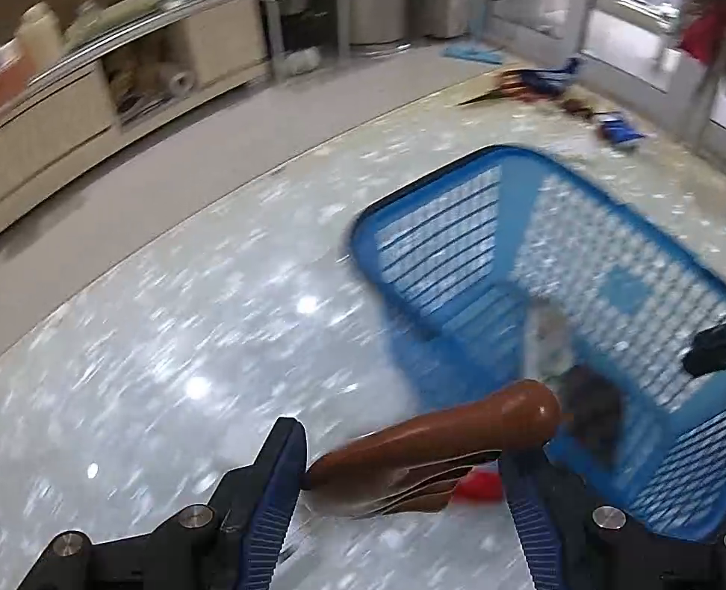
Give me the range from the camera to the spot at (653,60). 177.4 cm
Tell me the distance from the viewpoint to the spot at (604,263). 31.8 cm
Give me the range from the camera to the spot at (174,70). 153.6 cm
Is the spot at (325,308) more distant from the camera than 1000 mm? No
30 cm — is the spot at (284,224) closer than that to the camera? No
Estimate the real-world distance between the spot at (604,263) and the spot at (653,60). 226.8 cm
